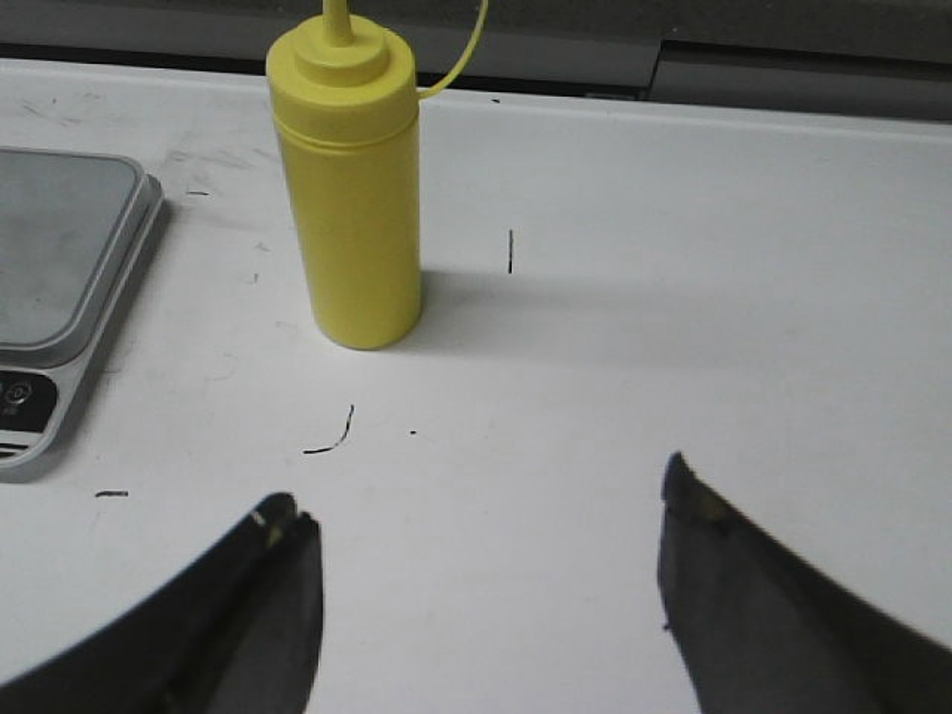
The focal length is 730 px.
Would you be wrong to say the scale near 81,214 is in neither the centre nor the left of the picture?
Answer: yes
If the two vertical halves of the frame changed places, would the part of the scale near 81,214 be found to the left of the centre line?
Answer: no
